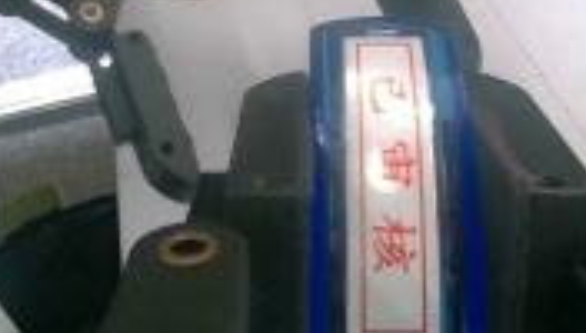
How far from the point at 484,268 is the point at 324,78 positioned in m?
0.03

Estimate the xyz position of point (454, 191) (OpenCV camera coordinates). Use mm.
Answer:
(20, 3, 88)

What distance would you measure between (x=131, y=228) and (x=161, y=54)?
108mm

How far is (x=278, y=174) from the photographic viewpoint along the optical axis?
0.08 m

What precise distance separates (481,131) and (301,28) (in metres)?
0.30

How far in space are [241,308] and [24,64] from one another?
1529 mm

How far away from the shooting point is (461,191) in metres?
0.09

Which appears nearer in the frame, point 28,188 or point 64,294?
point 64,294

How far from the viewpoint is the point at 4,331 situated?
1.068 feet

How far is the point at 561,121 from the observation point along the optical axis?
1.034 feet

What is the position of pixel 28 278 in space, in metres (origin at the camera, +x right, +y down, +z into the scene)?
(-0.136, 0.057, 0.386)

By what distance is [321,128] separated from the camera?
91mm

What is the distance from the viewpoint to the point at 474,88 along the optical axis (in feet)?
0.32

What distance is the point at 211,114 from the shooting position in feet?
1.12

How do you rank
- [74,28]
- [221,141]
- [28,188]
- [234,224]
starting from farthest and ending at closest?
[28,188], [221,141], [74,28], [234,224]

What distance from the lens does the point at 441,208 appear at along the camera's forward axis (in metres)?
0.09

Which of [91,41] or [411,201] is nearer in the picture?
[411,201]

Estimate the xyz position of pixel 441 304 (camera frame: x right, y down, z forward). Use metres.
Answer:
(0.017, 0.016, 0.085)

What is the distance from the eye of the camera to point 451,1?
214mm

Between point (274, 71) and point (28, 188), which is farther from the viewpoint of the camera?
point (28, 188)

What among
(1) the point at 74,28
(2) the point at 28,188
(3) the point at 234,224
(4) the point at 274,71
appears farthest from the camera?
(2) the point at 28,188
